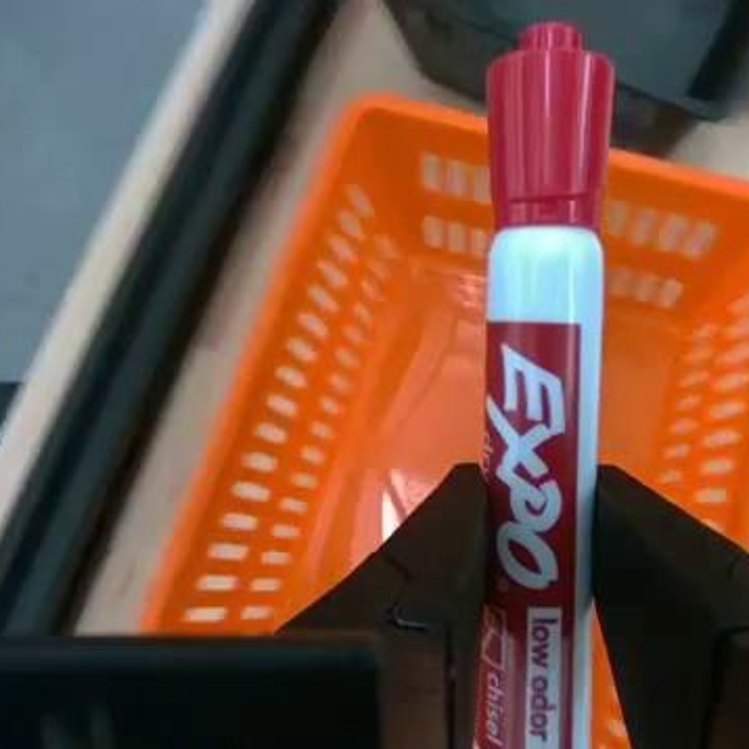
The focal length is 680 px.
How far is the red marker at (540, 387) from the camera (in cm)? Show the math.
Actual span ≈ 1.6 cm
Edge pixels: (486, 387), (599, 389)
Span in the image = √((599 − 486)² + (389 − 387)²) = 113 px
Depth = focal length × actual span ÷ span in the image = 680 × 1.6 ÷ 113 = 9.6 cm
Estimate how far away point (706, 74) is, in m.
0.218
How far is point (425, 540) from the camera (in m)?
0.078
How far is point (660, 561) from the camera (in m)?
0.073
